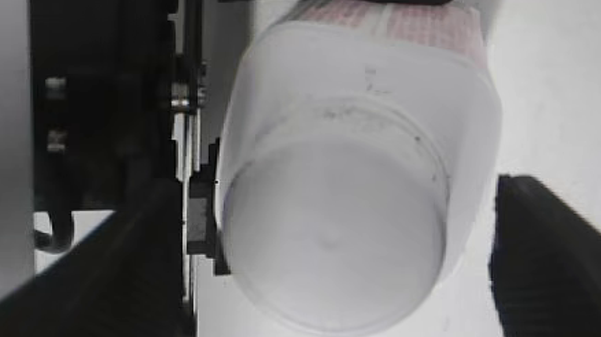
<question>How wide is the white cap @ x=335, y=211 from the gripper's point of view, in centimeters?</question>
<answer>Approximately 3.8 cm.</answer>
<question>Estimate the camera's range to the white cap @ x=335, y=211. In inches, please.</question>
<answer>Approximately 4.5 in.</answer>
